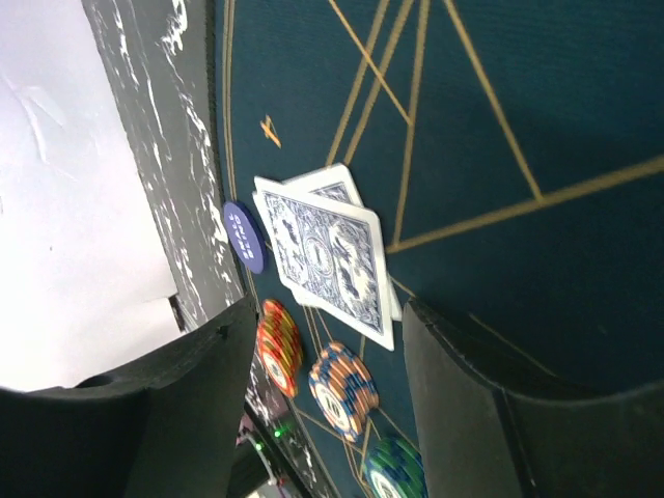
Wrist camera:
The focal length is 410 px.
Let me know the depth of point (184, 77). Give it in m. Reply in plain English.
The camera sees point (184, 77) at a depth of 0.247 m.
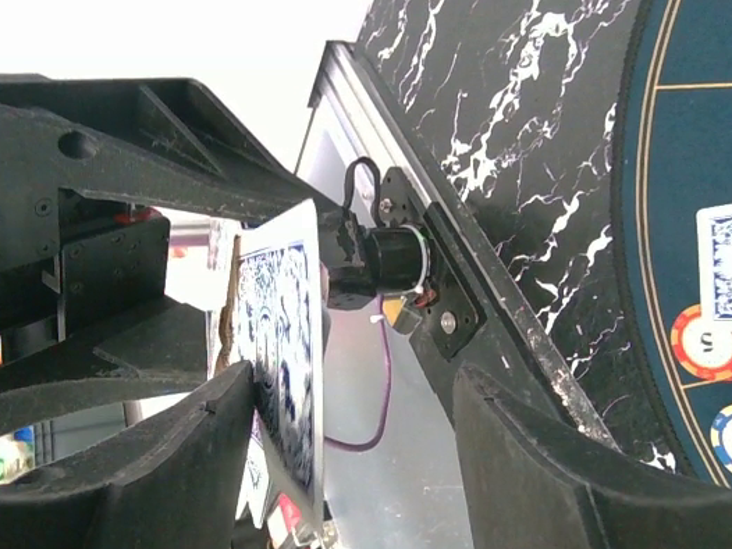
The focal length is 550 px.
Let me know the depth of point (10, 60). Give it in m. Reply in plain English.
The camera sees point (10, 60) at a depth of 0.558 m.
